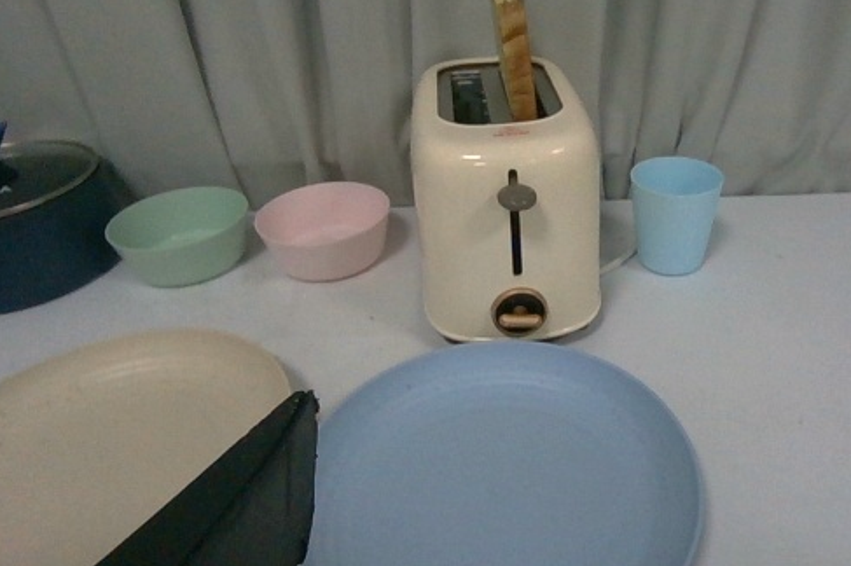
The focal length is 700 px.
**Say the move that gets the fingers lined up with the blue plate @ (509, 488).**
left by 1.3 cm, down by 25.2 cm

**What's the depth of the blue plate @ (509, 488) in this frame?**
39.7 cm

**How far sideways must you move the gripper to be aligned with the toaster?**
left by 1.6 cm

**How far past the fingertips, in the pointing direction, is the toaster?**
32.4 cm

